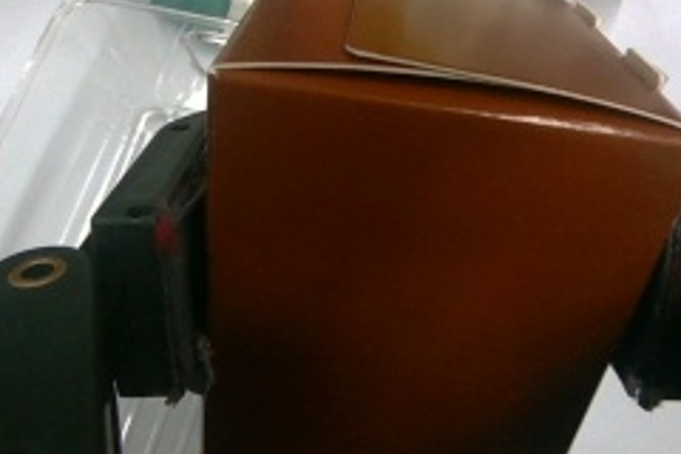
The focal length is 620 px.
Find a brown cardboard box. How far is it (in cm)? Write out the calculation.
Pixel: (452, 157)
Edge pixels: (211, 215), (671, 223)
Apparent span = √((671 − 211)² + (223 − 215)²) = 460 px
Actual span ≈ 5.4 cm
Distance = focal length × actual span ÷ apparent span = 620 × 5.4 ÷ 460 = 7.3 cm
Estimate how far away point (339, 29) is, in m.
0.079
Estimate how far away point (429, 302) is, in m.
0.077
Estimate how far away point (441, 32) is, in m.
0.081
